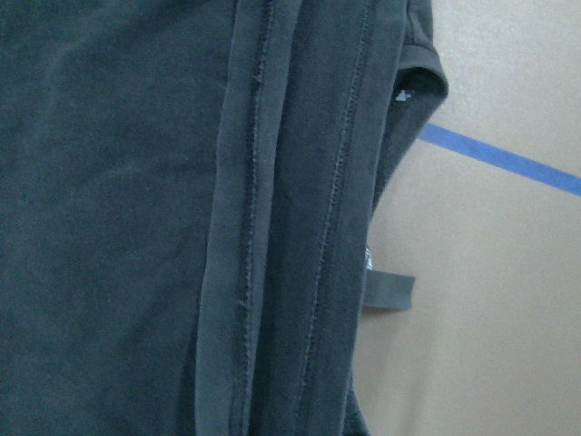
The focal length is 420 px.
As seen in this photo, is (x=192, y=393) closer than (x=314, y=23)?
Yes

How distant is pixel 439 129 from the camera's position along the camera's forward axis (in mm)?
219

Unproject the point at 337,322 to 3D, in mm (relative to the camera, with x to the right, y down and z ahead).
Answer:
(20, 47, 186)

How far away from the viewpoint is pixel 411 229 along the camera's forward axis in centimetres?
21.1

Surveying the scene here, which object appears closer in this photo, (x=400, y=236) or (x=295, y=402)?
(x=295, y=402)

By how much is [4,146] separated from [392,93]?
18.6 centimetres

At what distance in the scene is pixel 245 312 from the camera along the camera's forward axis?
0.18 meters

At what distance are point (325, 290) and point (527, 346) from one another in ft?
0.36

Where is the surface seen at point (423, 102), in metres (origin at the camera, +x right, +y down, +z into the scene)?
(0.067, -0.058, 0.214)

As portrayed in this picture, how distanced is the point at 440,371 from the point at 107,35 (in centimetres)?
22.6

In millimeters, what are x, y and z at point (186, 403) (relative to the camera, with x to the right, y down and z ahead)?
(-46, 81, 182)

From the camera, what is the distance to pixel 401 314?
0.675 feet

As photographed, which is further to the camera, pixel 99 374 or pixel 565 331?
pixel 565 331

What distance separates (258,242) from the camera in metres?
0.19

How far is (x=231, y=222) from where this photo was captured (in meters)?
0.19

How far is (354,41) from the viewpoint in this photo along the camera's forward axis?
0.21m

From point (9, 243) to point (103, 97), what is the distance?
77 mm

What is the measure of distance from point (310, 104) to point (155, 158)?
0.08 m

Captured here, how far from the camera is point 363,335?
203 millimetres

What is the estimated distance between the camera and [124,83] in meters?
0.20

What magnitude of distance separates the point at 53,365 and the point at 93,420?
1.12 inches
